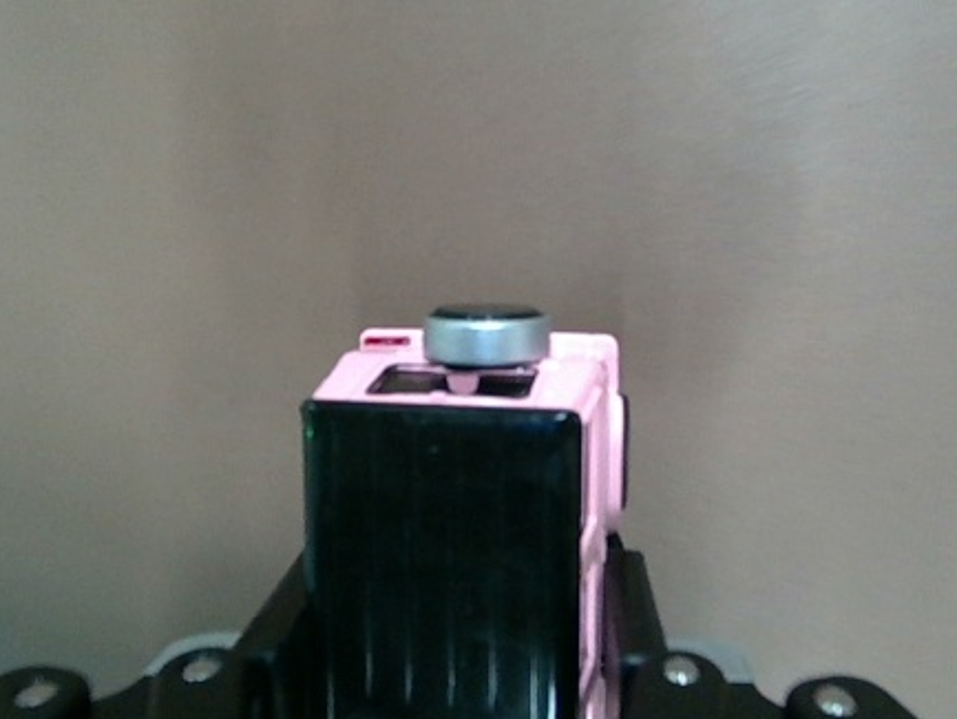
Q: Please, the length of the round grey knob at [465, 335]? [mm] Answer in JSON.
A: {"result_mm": 20}
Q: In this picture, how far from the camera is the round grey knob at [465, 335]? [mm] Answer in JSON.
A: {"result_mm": 134}
